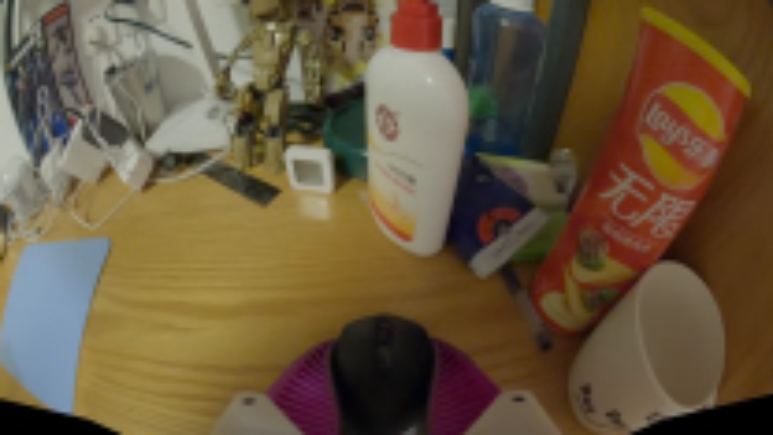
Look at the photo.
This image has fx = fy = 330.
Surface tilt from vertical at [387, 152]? 0°
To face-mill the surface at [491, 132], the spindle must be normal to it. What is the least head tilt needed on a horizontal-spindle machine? 1°
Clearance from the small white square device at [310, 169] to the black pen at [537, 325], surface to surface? 16.4 cm
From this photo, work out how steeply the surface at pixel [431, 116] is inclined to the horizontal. 83°
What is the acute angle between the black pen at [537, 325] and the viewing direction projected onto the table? 18°
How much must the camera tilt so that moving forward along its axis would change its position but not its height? 47°
